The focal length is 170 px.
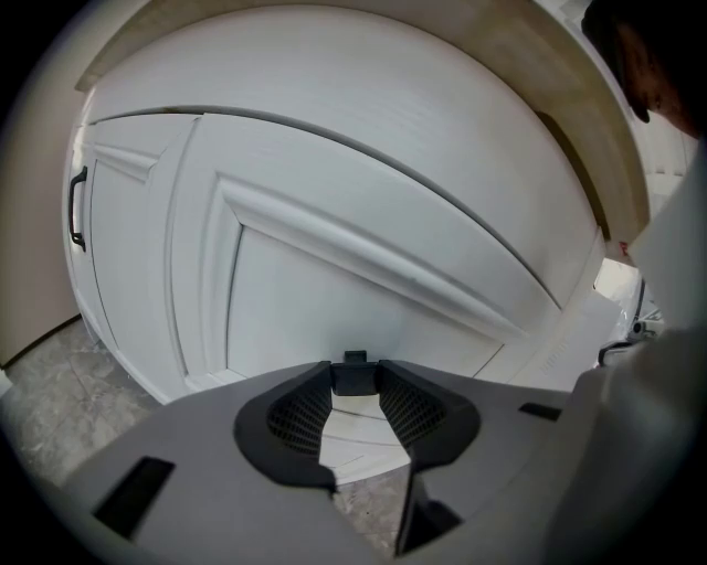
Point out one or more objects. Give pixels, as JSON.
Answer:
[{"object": "small dark handle", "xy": [355, 373]}]

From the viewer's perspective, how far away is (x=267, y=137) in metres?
0.062
